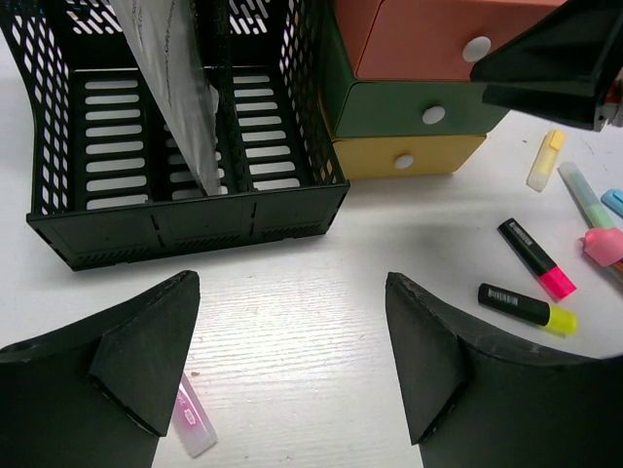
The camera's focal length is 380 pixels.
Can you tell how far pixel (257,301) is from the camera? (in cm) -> About 37.0cm.
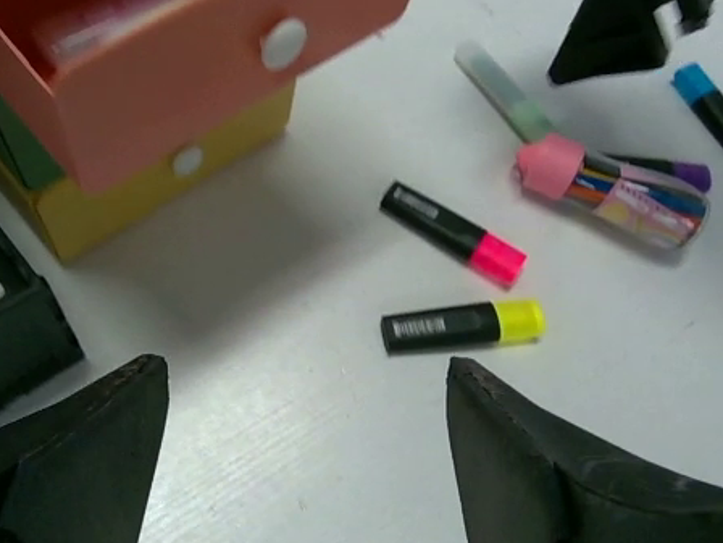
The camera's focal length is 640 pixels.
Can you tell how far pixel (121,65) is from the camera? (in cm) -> About 20.5cm.
